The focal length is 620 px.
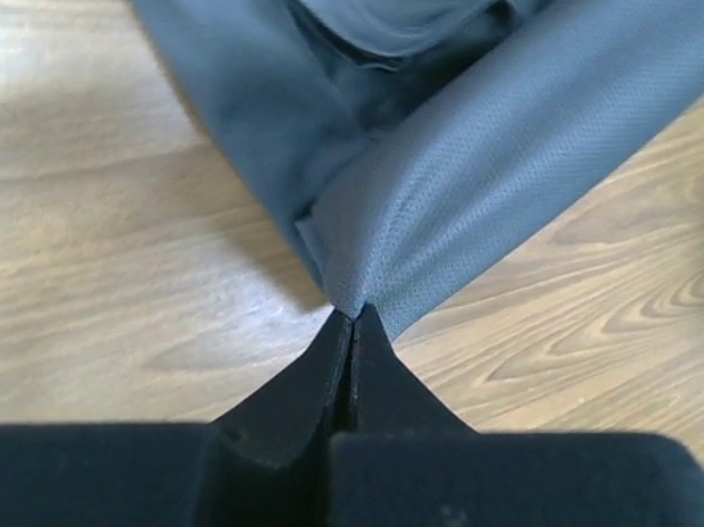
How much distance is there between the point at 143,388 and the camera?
0.816ft

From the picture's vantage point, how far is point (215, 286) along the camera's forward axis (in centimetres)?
25.4

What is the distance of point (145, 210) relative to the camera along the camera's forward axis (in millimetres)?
235

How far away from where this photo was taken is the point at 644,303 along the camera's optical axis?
38.9 centimetres

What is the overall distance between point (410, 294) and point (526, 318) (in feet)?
0.666

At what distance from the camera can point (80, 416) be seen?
24.0 cm

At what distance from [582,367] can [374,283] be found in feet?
0.877

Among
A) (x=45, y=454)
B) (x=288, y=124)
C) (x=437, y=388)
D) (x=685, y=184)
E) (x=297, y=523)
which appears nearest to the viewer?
(x=45, y=454)

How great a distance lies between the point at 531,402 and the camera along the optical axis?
1.168ft

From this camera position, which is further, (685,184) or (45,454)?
(685,184)

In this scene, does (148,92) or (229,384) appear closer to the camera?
(148,92)

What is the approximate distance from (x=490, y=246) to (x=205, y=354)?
0.139 metres

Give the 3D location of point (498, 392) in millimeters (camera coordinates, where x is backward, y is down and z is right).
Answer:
(-342, 71, 81)

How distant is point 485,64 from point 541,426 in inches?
10.12

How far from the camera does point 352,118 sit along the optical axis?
0.852 ft

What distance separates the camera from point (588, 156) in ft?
0.568

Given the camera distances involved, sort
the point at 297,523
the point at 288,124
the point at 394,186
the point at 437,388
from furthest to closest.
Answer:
the point at 437,388
the point at 288,124
the point at 394,186
the point at 297,523

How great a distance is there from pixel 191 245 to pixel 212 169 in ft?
0.101

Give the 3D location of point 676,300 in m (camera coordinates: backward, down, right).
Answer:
(-0.405, 0.025, 0.216)

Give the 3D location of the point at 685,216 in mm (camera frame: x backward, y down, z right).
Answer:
(-392, -30, 217)

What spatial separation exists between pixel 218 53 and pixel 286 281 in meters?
0.096

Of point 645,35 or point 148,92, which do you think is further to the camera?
point 148,92

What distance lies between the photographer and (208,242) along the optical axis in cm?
24.9
